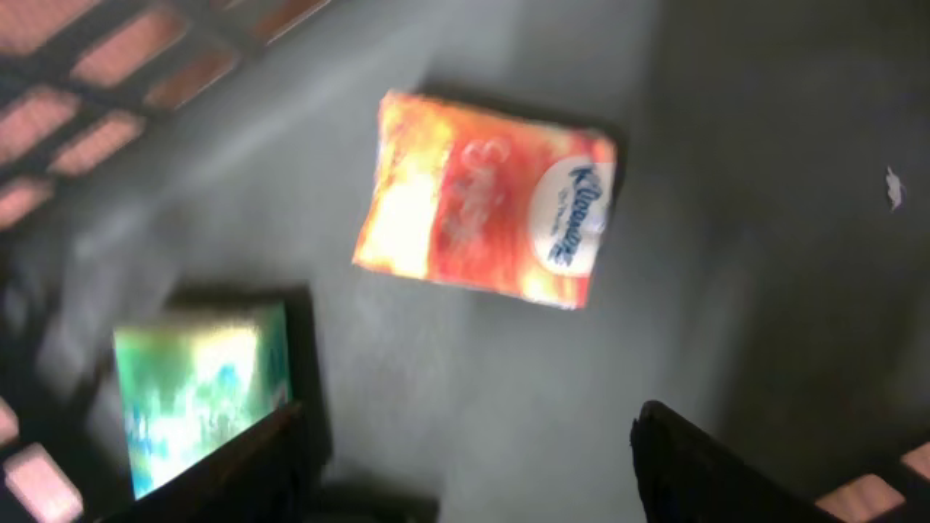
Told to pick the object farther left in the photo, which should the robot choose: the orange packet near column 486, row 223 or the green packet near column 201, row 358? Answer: the green packet
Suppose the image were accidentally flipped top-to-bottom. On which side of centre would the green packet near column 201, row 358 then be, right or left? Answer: left
